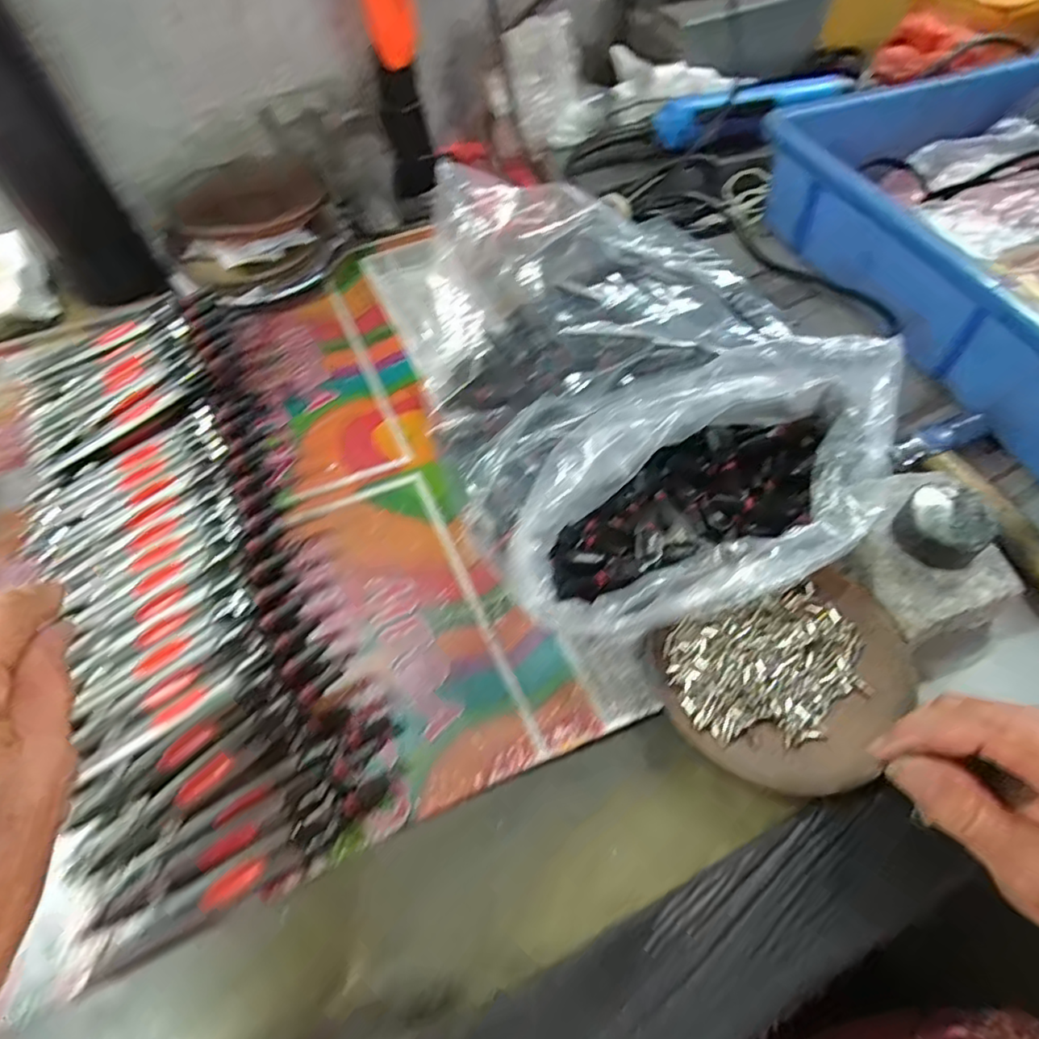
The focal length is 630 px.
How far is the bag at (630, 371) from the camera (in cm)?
36.6
